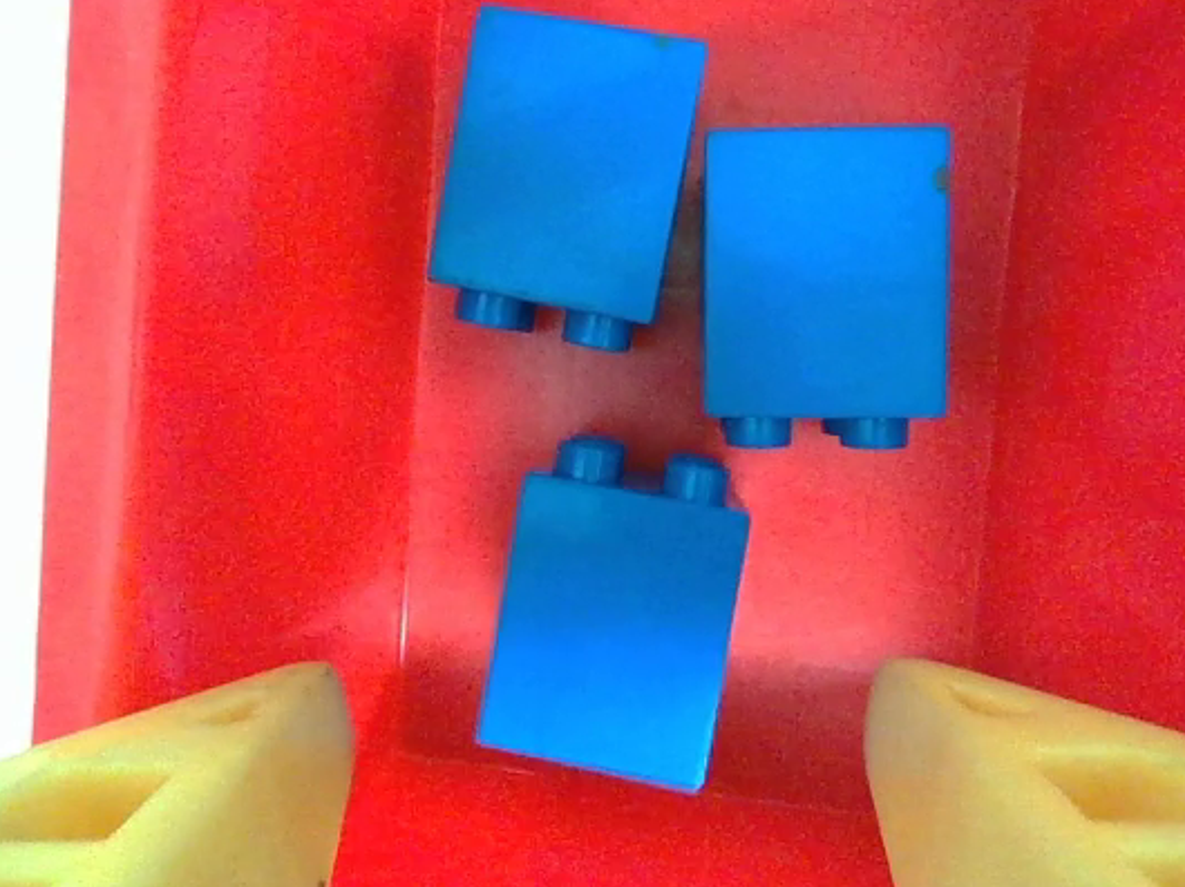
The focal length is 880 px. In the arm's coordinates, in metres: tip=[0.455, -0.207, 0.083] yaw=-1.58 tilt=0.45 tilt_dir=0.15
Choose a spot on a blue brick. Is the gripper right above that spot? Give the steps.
Blue brick: at (624, 573)
Spot straight below the gripper: (615, 649)
Error right in the picture ≈ 0.001 m
Error up in the picture ≈ 0.009 m
Picture right, in the arm's axes = (cos(yaw), sin(yaw)) = (cos(-1.58), sin(-1.58)) = (-0.009, -1.000)
Picture up, in the arm's axes = (-sin(yaw), cos(yaw)) = (1.000, -0.009)
Move = error right × picture right + error up × picture up = 0.001 × (-0.009, -1.000) + 0.009 × (1.000, -0.009) = (0.009, -0.001) m
New position = tip + move = (0.455, -0.207) + (0.009, -0.001) = (0.464, -0.208) m
Distance to move = √(0.009² + (-0.001)²) = 0.009 m
Lined up (within 0.02 m)? 0.009 < 0.02, so yes
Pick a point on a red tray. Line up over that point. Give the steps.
Red tray: at (291, 454)
Spot straight below the gripper: (615, 649)
Error right in the picture ≈ -0.041 m
Error up in the picture ≈ 0.026 m
Picture right, in the arm's axes = (cos(yaw), sin(yaw)) = (cos(-1.58), sin(-1.58)) = (-0.009, -1.000)
Picture up, in the arm's axes = (-sin(yaw), cos(yaw)) = (1.000, -0.009)
Move = error right × picture right + error up × picture up = -0.041 × (-0.009, -1.000) + 0.026 × (1.000, -0.009) = (0.026, 0.041) m
New position = tip + move = (0.455, -0.207) + (0.026, 0.041) = (0.481, -0.166) m
Distance to move = √(0.026² + 0.041²) = 0.049 m
Already lined up (within 0.02 m)? 0.049 ≥ 0.02, so no
